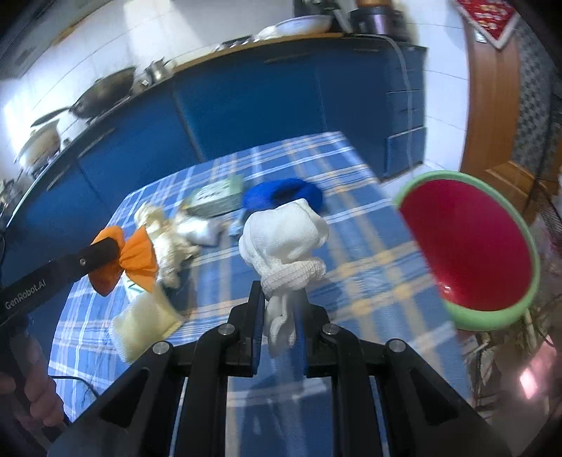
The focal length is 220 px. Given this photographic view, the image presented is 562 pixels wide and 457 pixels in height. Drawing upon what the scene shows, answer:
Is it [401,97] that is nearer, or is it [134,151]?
[134,151]

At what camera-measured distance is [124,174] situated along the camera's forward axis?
54.2 cm

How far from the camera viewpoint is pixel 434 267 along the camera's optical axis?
1.229 ft

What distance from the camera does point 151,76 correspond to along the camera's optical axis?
0.656 metres

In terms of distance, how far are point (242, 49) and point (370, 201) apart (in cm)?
59.7

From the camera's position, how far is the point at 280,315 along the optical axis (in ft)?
0.368

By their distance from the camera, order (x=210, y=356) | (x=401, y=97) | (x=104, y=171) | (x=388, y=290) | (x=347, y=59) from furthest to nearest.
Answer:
(x=401, y=97) > (x=347, y=59) > (x=104, y=171) > (x=388, y=290) > (x=210, y=356)

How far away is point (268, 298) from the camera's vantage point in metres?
0.114

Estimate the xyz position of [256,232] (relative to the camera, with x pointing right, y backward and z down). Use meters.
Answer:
(-0.012, -0.118, 0.000)

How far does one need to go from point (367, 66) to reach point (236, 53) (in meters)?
0.547

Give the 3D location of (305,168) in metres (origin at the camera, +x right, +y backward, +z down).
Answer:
(0.042, -0.321, -0.099)

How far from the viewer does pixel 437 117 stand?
0.864 metres

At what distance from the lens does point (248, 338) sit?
0.074m

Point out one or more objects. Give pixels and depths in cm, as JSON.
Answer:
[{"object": "yellow sponge", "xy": [140, 323], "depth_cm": 16.5}, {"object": "white knitted cloth", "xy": [284, 239], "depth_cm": 11.2}, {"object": "orange cloth", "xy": [139, 258], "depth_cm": 14.7}]

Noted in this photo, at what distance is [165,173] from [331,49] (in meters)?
0.732

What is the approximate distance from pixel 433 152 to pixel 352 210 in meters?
1.288

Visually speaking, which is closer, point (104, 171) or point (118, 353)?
point (118, 353)

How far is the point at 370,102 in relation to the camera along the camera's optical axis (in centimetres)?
75.6
